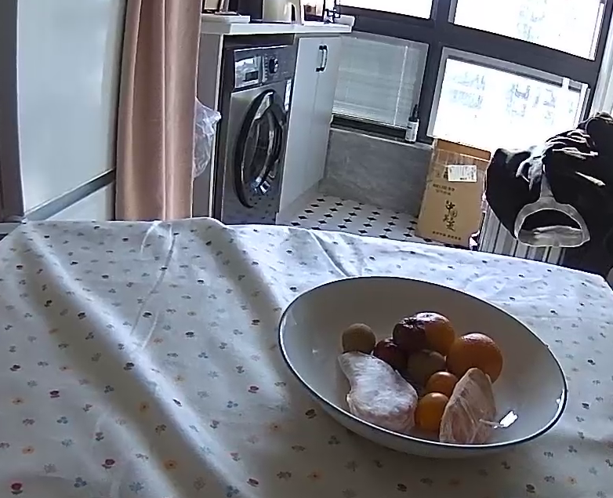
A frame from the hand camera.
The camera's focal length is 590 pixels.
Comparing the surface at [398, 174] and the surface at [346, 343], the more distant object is the surface at [398, 174].
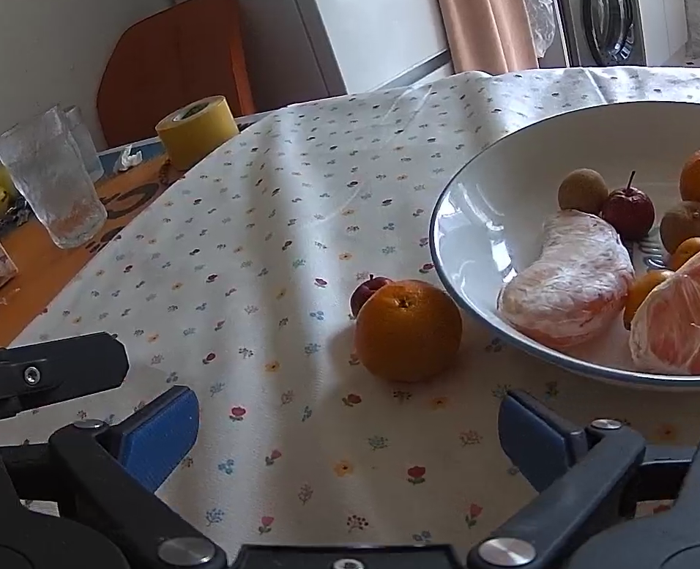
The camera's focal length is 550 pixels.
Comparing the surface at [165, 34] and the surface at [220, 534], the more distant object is the surface at [165, 34].
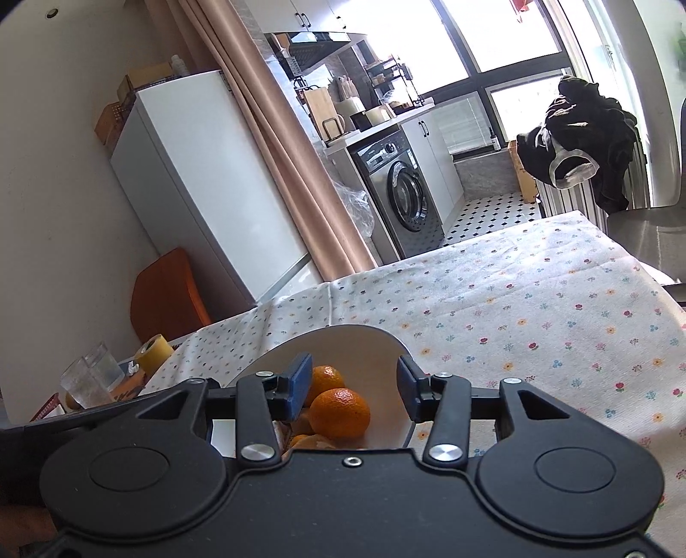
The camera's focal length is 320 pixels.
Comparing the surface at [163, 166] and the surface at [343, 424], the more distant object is the surface at [163, 166].
